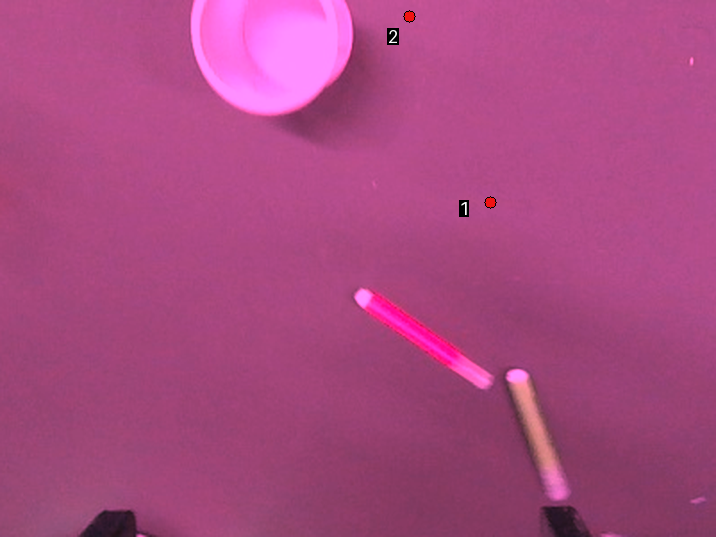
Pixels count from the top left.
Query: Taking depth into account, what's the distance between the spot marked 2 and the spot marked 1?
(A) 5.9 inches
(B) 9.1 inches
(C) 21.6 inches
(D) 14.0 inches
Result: A
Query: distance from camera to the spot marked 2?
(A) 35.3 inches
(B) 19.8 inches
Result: B
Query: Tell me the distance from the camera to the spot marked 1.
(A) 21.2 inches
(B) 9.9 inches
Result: A
